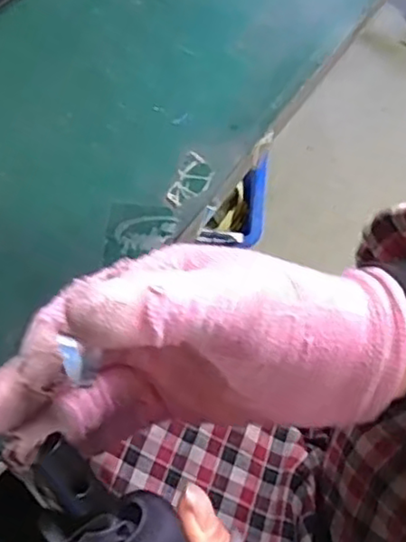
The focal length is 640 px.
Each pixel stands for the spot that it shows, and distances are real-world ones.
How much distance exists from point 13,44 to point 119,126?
78mm

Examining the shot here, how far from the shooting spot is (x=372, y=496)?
36.2 centimetres

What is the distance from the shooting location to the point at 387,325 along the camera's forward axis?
0.245m

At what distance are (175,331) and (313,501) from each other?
0.229m

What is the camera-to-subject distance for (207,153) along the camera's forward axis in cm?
33.1

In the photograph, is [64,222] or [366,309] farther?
[64,222]

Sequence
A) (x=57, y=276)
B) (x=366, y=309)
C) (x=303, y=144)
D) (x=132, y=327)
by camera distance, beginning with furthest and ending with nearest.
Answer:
(x=303, y=144) → (x=57, y=276) → (x=366, y=309) → (x=132, y=327)

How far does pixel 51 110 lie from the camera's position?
13.17 inches

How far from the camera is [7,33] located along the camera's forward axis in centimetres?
34.5

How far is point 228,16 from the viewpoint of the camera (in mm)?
352

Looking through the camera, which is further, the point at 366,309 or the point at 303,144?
the point at 303,144

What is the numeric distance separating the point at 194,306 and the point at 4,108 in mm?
186

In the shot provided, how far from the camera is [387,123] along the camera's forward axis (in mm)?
1108

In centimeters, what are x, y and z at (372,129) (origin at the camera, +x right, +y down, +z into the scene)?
(28.7, -24.0, 109.9)

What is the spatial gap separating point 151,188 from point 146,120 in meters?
0.038

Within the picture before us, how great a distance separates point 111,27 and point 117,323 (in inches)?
8.05

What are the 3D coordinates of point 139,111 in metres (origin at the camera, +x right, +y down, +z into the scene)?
(-0.034, -0.085, 0.336)

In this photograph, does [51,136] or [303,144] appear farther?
[303,144]

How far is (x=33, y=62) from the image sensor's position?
34.2cm

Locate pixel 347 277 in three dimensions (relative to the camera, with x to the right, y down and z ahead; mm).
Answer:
(57, 2, 260)

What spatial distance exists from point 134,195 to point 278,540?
0.725 ft

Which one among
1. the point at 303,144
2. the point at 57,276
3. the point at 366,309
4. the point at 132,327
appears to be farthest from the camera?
the point at 303,144

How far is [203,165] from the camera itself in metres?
0.330
